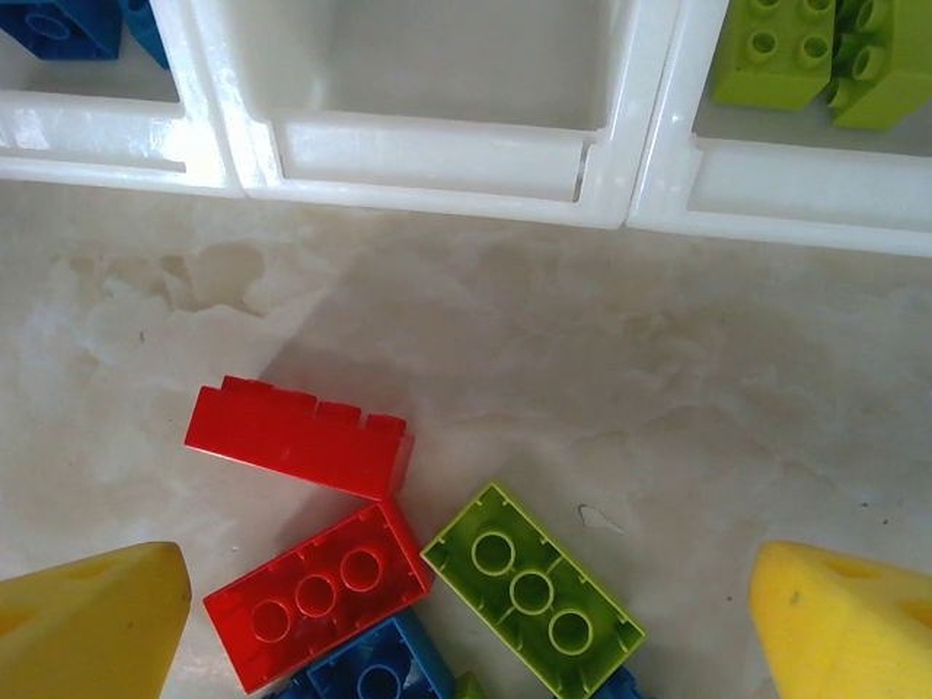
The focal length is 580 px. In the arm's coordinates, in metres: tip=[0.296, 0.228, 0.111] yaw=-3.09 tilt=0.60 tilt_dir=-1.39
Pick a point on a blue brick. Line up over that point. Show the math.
Blue brick: at (63, 29)
Going straight down, the gripper lands at: (492, 508)
Gap right in the image ~ -0.154 m
Gap up in the image ~ 0.170 m
Image right, in the arm's axes = (cos(yaw), sin(yaw)) = (cos(-3.09), sin(-3.09)) = (-0.999, -0.052)
Image up, in the arm's axes = (-sin(yaw), cos(yaw)) = (0.052, -0.999)
Move = gap right * image right + gap up * image up = -0.154 * (-0.999, -0.052) + 0.170 * (0.052, -0.999) = (0.163, -0.162) m
Goal = tip + move = (0.296, 0.228) + (0.163, -0.162) = (0.459, 0.066) m
Length of the move = sqrt(0.163**2 + (-0.162)**2) = 0.230 m
Lined up already (within 0.02 m)? 0.230 >= 0.02, so no
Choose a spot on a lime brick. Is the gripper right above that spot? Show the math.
Lime brick: at (513, 574)
Going straight down, the gripper lands at: (492, 508)
Gap right in the image ~ 0.005 m
Gap up in the image ~ -0.019 m
Image right, in the arm's axes = (cos(yaw), sin(yaw)) = (cos(-3.09), sin(-3.09)) = (-0.999, -0.052)
Image up, in the arm's axes = (-sin(yaw), cos(yaw)) = (0.052, -0.999)
Move = gap right * image right + gap up * image up = 0.005 * (-0.999, -0.052) + (-0.019) * (0.052, -0.999) = (-0.006, 0.019) m
Goal = tip + move = (0.296, 0.228) + (-0.006, 0.019) = (0.290, 0.247) m
Length of the move = sqrt((-0.006)**2 + 0.019**2) = 0.01992 m
Lined up (within 0.02 m)? 0.01992 < 0.02, so yes
